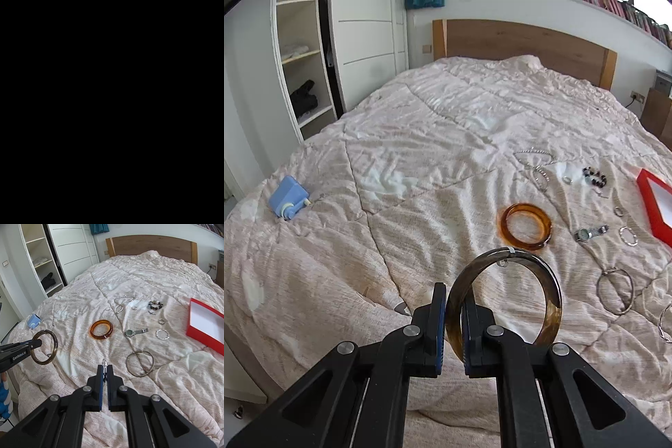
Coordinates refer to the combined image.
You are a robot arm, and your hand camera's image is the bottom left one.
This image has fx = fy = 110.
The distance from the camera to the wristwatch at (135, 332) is 0.307 m.
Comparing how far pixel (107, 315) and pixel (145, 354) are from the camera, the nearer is pixel (145, 354).
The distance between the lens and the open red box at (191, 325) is 0.230 m.
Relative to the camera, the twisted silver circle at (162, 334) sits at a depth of 0.279 m.
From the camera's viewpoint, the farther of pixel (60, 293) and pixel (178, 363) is pixel (60, 293).
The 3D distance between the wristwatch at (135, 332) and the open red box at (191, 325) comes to 0.170 m.
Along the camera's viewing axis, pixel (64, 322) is 0.399 m out.
